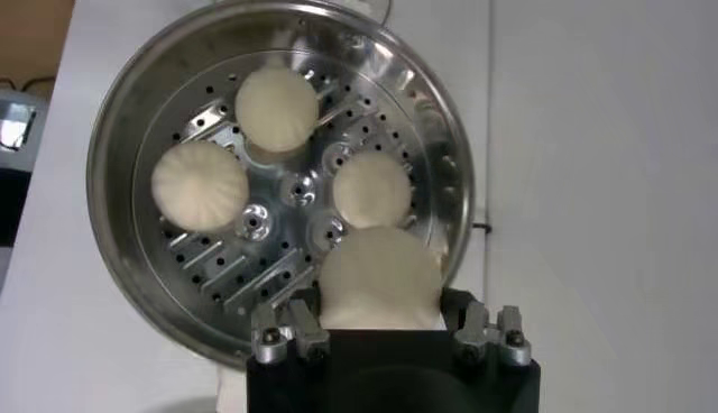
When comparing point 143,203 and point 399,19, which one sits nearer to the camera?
point 143,203

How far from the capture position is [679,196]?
1.022 ft

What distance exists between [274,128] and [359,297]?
7.26 inches

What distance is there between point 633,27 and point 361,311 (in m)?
0.41

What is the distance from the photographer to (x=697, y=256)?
0.961 ft

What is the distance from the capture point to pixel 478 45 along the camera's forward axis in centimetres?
61.1

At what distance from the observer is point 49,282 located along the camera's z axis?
1.354 ft

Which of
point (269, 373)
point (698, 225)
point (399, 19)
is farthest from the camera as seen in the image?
point (399, 19)

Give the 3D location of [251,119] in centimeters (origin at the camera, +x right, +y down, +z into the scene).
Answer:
(-9.7, -7.7, 31.9)

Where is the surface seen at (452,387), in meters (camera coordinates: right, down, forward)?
(0.032, 0.063, 0.129)

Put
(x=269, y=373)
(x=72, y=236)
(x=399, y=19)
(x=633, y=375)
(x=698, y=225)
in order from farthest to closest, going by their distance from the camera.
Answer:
(x=399, y=19) → (x=72, y=236) → (x=633, y=375) → (x=698, y=225) → (x=269, y=373)

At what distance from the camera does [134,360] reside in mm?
422

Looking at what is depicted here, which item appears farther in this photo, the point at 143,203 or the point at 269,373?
the point at 143,203

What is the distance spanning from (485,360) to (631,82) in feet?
1.19

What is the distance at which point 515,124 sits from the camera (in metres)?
0.54

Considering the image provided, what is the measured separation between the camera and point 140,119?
302 mm

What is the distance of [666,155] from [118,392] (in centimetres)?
61.3

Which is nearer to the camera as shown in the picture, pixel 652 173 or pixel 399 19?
pixel 652 173

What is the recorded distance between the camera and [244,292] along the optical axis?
325 mm

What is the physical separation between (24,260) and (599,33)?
69.8 cm

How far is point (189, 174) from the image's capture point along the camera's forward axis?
0.28 m

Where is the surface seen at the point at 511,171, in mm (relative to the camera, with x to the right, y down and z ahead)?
(218, -54, 539)

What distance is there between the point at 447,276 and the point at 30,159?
1.03 metres
